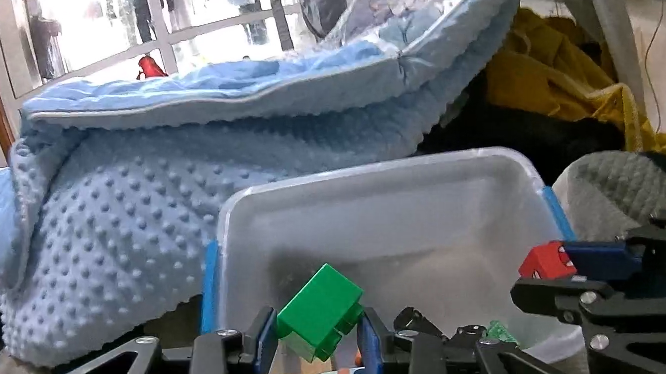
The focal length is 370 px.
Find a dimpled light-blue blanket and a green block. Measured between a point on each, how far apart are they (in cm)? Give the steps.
Dimpled light-blue blanket: pixel (127, 223), depth ≈ 32.0 cm
Green block: pixel (319, 312), depth ≈ 13.4 cm
Offset in the image plane ≈ 18.4 cm
Depth offset = 32.0 - 13.4 = 18.6 cm
Total distance = sqrt(offset in the image plane^2 + depth offset^2) = sqrt(18.4^2 + 18.6^2) = 26.2 cm
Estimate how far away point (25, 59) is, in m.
1.92
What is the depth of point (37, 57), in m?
2.07
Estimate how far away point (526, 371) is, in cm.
7.8
